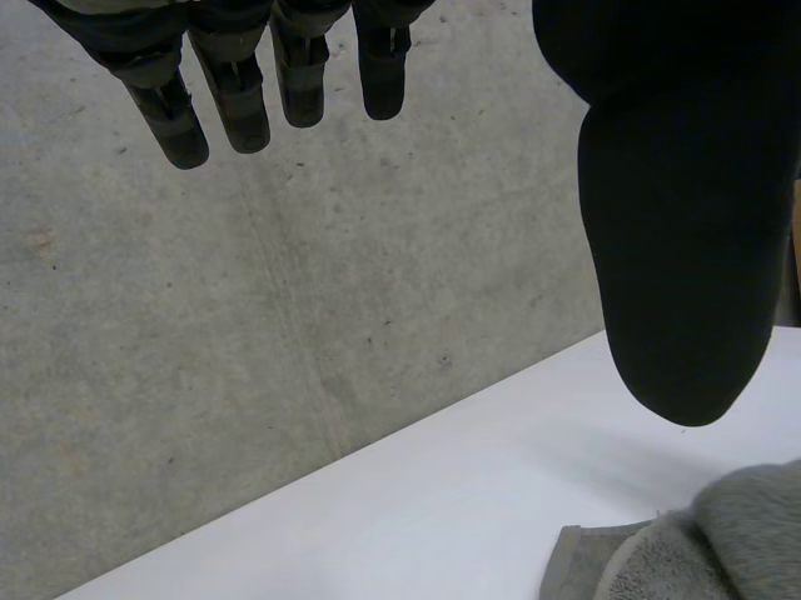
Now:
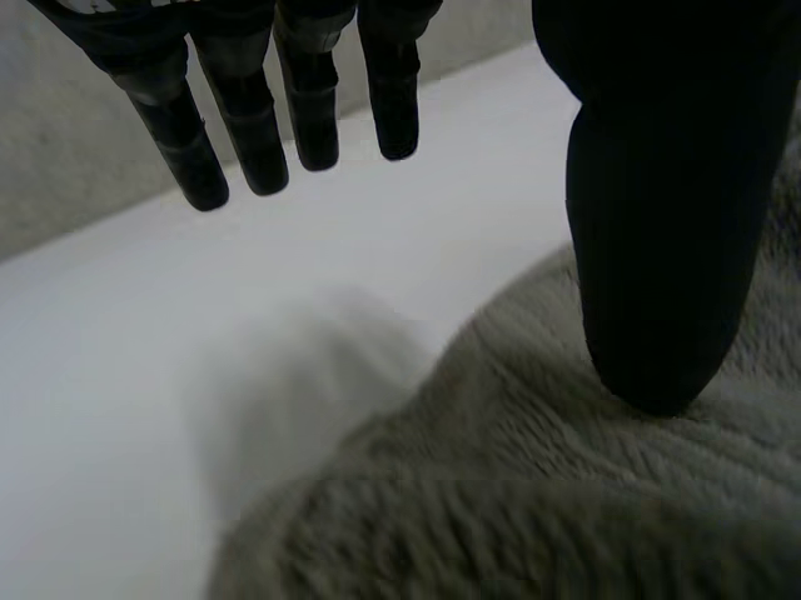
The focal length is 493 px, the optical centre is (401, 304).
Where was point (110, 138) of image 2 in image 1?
[222, 454]
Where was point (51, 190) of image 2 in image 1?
[167, 501]
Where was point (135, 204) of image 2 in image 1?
[232, 509]
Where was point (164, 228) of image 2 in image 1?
[256, 557]
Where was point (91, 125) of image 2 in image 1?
[209, 446]
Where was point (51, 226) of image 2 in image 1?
[160, 533]
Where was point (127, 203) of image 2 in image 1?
[225, 508]
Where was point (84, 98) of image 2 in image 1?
[208, 425]
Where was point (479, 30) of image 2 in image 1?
[539, 334]
